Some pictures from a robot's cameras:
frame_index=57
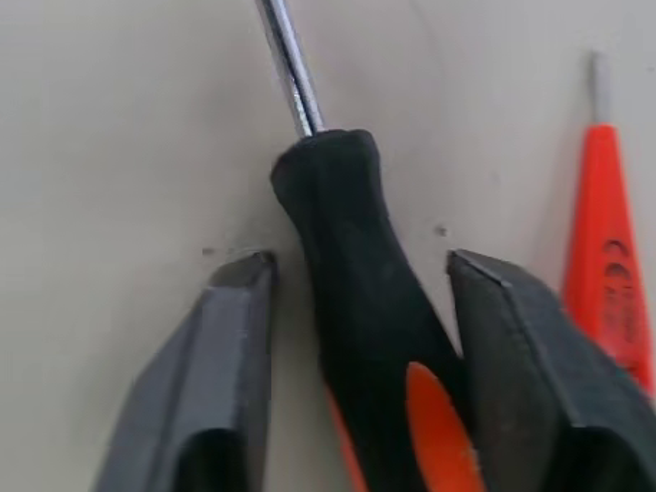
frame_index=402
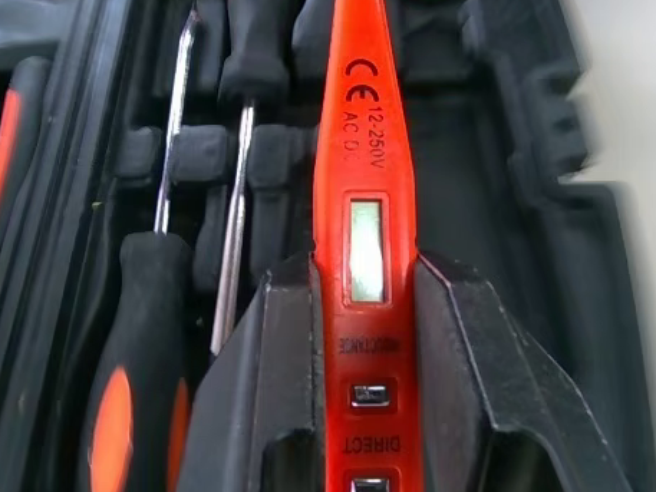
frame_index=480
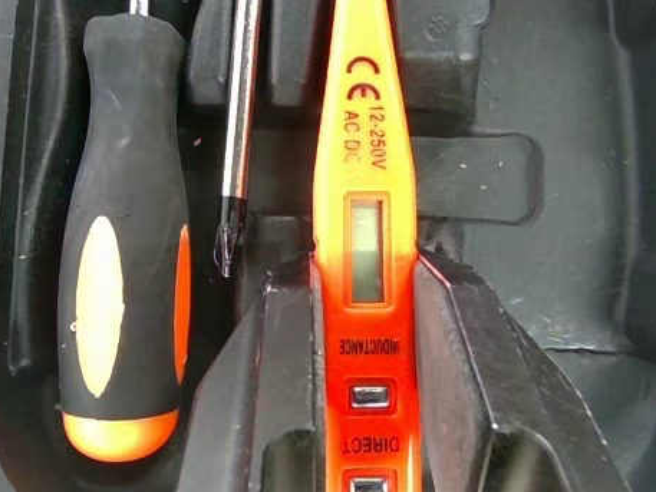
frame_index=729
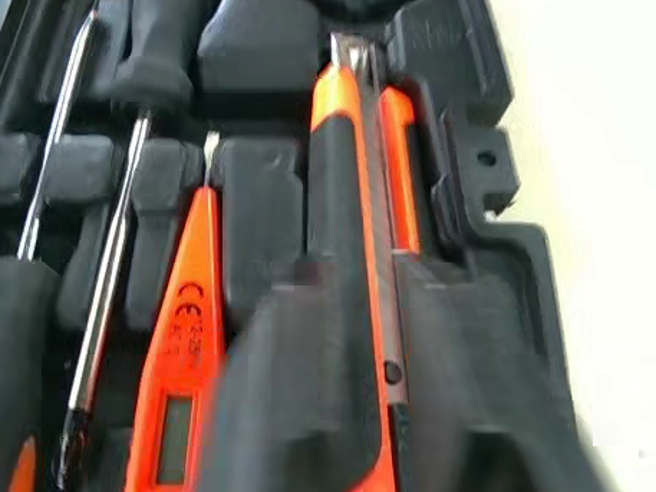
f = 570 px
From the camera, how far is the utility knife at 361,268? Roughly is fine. 4 inches
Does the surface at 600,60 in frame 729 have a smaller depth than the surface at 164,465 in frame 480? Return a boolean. false
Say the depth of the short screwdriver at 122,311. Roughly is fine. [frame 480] 4 inches
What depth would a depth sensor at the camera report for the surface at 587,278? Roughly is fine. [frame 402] 5 inches
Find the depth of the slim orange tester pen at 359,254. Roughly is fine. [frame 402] 4 inches
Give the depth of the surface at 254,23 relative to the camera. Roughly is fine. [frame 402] 7 inches
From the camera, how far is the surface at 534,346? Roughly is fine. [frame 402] 3 inches
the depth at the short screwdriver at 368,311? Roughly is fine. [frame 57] 4 inches
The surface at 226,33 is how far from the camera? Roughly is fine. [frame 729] 7 inches
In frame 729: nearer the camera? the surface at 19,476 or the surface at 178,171 the surface at 19,476
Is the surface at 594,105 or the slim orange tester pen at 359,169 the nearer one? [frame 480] the slim orange tester pen at 359,169
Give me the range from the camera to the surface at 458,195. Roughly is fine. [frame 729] 5 inches
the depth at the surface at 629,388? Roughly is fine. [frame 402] 5 inches
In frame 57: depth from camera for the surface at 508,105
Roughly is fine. 5 inches
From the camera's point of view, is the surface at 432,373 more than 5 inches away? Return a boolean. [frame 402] false
